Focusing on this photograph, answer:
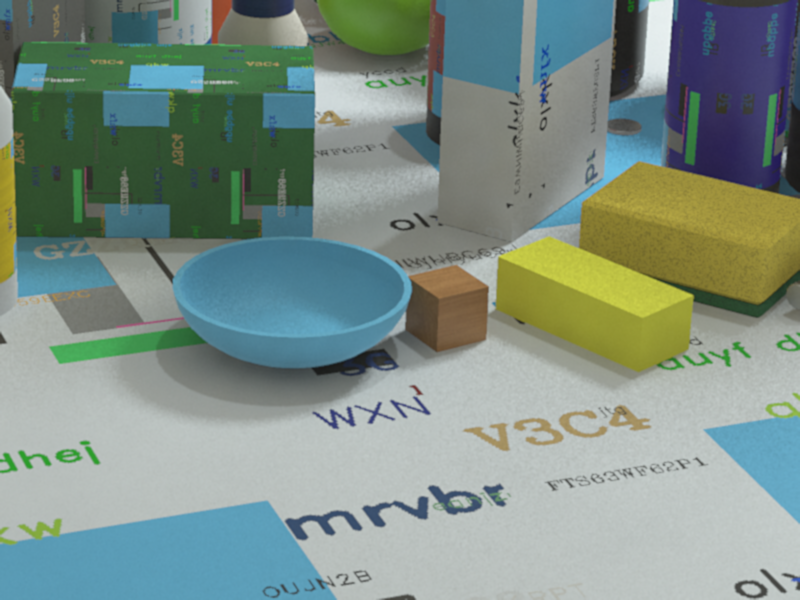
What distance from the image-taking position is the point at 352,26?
1477mm

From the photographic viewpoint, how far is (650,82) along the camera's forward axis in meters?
1.48

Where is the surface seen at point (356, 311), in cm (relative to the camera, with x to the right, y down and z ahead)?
(-1.9, 0.5, 120.1)

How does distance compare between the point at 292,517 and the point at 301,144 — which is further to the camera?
the point at 301,144

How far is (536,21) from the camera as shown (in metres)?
1.25

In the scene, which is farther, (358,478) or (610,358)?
(610,358)

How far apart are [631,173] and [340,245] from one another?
149 millimetres

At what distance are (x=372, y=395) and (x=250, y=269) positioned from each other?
0.332 ft

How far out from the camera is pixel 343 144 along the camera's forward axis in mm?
1390

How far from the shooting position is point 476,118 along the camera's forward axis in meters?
1.27

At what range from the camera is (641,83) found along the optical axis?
58.27 inches

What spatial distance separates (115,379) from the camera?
1.15 m

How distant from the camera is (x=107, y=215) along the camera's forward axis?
4.177 ft

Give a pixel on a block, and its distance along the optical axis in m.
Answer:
(594, 303), 1.178 m

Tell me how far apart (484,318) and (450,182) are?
0.12m

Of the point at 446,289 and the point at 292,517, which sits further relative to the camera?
the point at 446,289

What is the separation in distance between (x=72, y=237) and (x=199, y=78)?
0.09 meters

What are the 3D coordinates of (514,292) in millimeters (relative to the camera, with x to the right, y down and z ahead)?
(49, -3, 1211)

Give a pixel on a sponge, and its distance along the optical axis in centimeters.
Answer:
(697, 235), 122.2 centimeters
